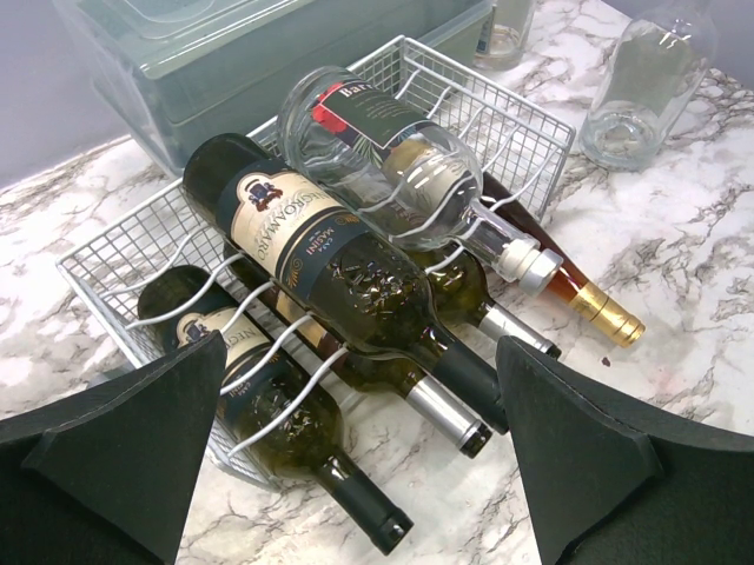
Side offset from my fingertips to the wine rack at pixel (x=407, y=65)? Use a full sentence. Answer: Relative to the jaws, the side-to-side position of the wine rack is 0.034 metres to the right.
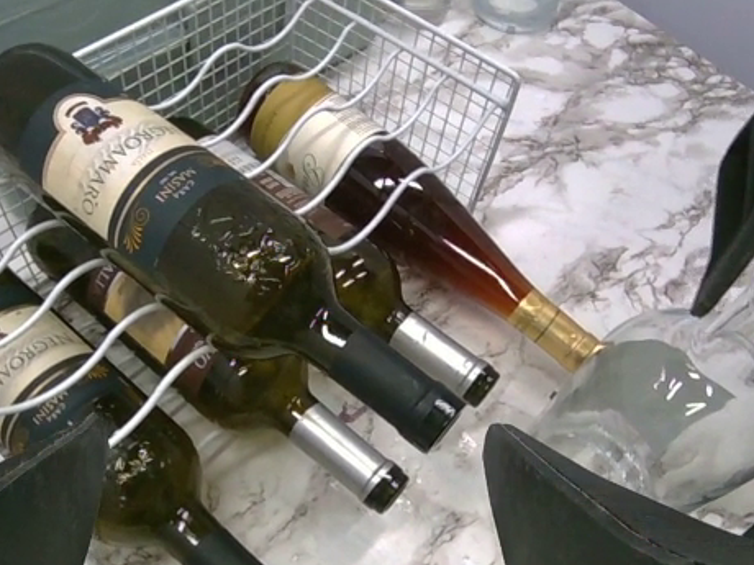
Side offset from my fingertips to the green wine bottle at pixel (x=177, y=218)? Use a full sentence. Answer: Relative to the jaws, the side-to-side position of the green wine bottle at pixel (x=177, y=218) is 0.058 metres to the left.
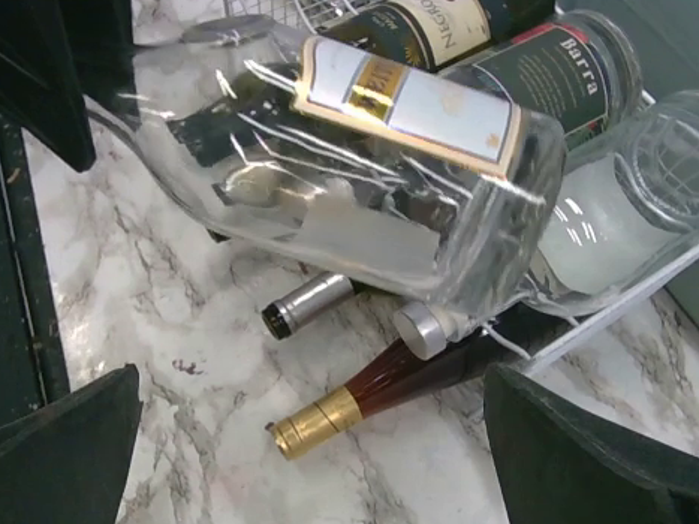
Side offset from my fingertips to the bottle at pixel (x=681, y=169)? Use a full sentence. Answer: Relative to the jaws, the side-to-side position of the bottle at pixel (x=681, y=169) is 0.235 metres to the right.
